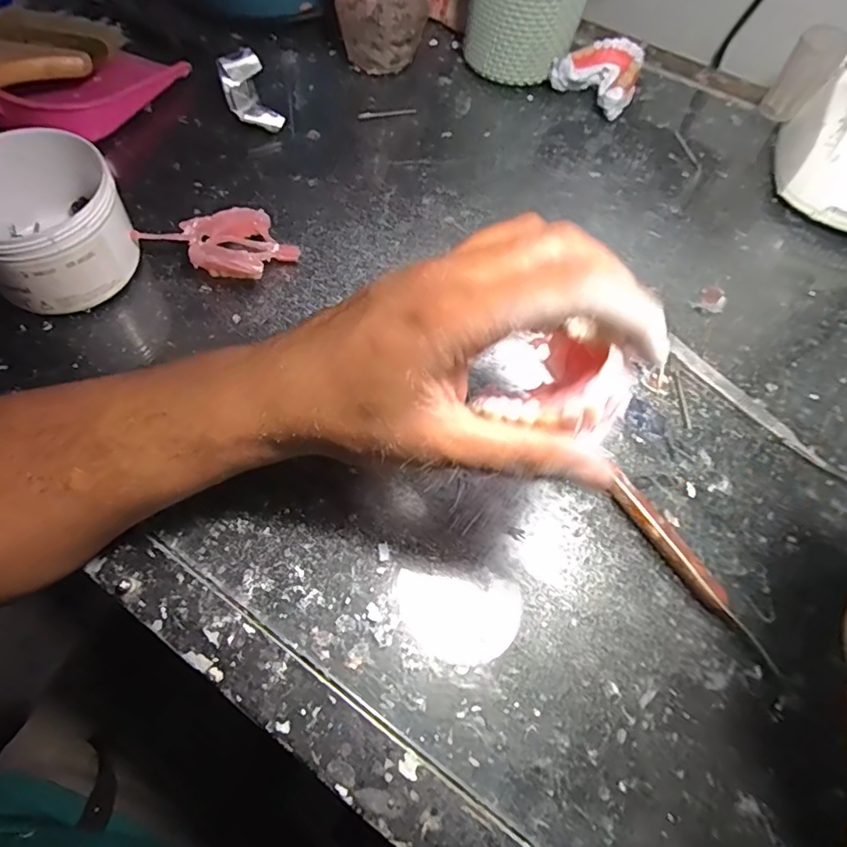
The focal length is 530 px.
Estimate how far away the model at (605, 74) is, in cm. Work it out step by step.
Endpoints: (555, 60), (630, 103)
Actual span: about 7.1 cm
Span in pixels = sqrt((630 - 555)^2 + (103 - 60)^2) = 86 px
Depth = focal length * actual span / span in pixels = 530 * 7.1 / 86 = 43.8 cm
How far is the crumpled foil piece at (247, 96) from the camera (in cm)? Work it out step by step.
Endpoints: (240, 48), (276, 133)
Actual span: about 7.2 cm
Span in pixels = sqrt((276 - 240)^2 + (133 - 48)^2) = 92 px
Depth = focal length * actual span / span in pixels = 530 * 7.2 / 92 = 41.5 cm
